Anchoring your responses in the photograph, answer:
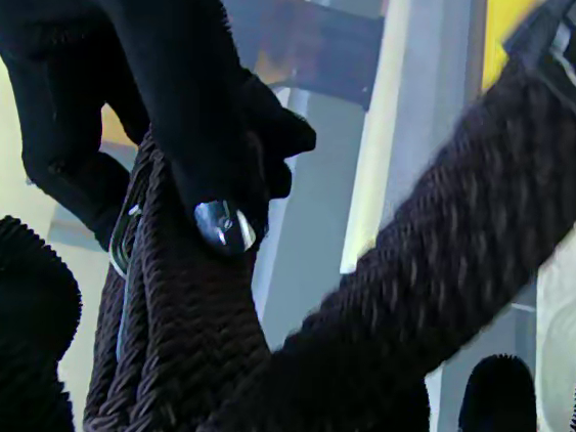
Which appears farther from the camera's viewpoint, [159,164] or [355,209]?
[355,209]

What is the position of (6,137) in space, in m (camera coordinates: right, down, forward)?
(-0.230, -0.062, 0.505)

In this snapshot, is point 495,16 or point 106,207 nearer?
point 106,207

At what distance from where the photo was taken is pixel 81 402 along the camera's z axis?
0.403m

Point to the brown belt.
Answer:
[414, 288]

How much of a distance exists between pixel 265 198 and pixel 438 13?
53.5 cm

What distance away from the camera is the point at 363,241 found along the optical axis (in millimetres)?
489

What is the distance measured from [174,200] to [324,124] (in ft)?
1.297

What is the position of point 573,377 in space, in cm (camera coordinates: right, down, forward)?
(19.9, 11.1, 36.0)

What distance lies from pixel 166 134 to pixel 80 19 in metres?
0.045

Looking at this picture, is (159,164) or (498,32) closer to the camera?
(159,164)

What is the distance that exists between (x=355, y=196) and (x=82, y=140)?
1.112ft

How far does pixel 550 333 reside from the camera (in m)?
0.360

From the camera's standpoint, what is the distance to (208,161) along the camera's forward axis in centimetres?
14.8

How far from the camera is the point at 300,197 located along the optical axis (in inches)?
19.79

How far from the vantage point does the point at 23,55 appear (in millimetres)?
180

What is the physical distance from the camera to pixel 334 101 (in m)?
0.554

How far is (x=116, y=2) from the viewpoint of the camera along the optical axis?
5.39 inches
